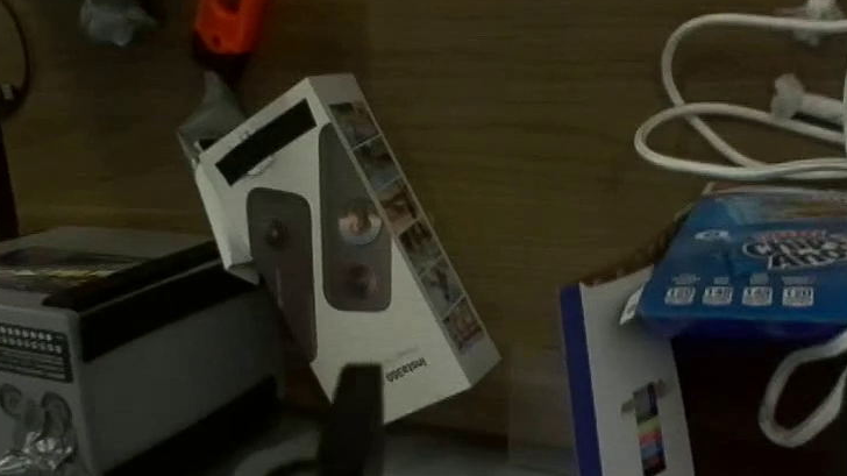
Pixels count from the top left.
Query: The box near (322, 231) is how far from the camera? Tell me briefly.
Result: Close to 0.581 m.
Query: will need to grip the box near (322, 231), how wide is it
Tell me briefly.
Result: Somewhere near 0.124 m.
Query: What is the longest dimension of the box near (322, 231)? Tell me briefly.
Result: Best guess, 0.230 m.
